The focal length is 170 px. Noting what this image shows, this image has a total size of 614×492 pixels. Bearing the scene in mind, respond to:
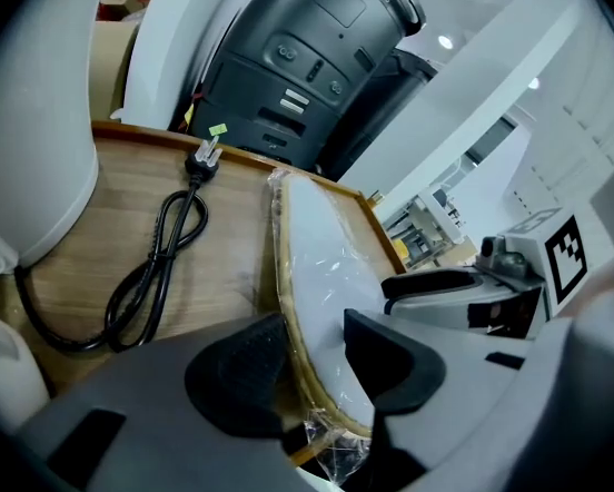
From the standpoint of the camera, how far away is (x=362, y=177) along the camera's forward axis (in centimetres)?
66.6

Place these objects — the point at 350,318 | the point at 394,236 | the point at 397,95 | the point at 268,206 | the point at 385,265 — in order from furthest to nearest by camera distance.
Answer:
1. the point at 394,236
2. the point at 397,95
3. the point at 385,265
4. the point at 268,206
5. the point at 350,318

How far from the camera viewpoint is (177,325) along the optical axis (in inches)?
3.53

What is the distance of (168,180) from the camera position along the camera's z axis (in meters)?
0.13

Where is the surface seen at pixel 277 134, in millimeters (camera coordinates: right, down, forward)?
(-120, -434, 570)

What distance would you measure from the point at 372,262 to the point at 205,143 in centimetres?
26.3

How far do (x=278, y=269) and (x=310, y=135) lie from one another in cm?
70.8

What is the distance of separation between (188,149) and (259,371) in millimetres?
212

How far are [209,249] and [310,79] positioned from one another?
0.65m

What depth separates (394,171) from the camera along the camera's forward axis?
553 millimetres

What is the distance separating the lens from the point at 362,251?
0.25 metres

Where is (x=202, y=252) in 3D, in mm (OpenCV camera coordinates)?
(-83, 6, 123)

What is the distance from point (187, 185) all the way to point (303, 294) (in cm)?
14.6

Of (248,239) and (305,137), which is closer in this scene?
(248,239)

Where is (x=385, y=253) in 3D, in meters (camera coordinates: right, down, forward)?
(0.142, 0.014, 0.287)

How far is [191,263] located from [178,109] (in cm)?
85.4

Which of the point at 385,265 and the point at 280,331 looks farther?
the point at 385,265

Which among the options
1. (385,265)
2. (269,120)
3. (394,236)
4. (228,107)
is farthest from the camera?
(394,236)

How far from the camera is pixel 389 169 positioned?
565 mm

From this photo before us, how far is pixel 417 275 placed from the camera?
0.16 metres

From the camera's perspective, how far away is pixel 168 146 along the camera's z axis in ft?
0.44

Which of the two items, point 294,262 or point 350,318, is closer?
point 350,318

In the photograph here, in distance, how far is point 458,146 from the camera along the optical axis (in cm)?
42.4
